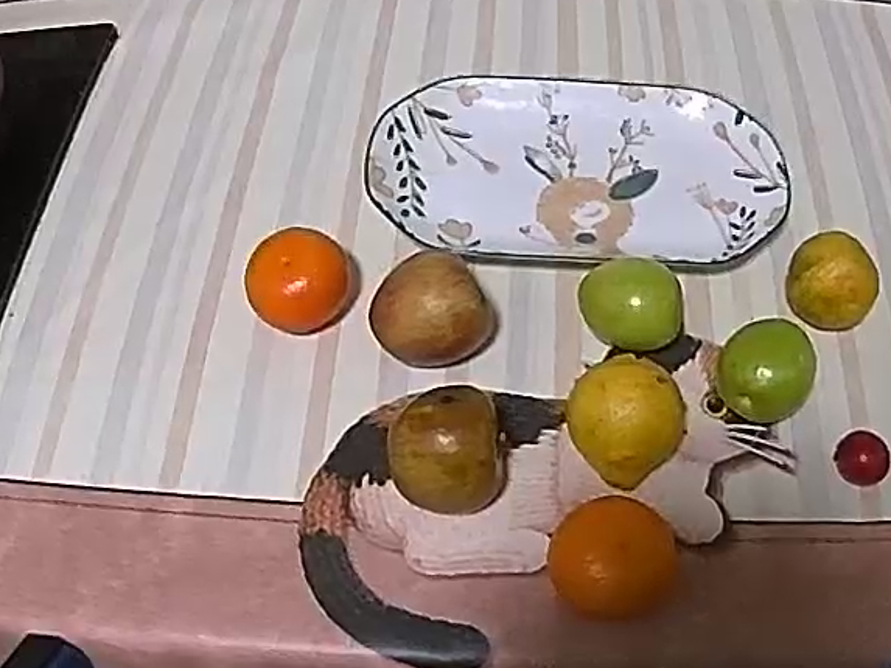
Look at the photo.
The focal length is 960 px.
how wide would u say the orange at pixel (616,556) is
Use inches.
2.5 inches
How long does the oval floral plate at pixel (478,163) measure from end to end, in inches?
11.0 inches
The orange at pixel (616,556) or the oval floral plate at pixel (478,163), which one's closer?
The orange
